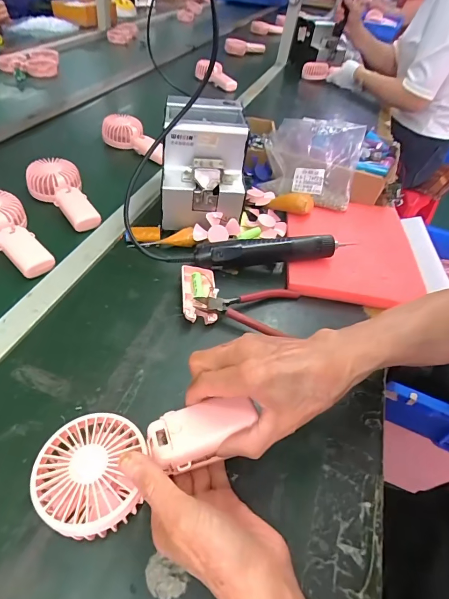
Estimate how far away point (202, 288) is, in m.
0.46
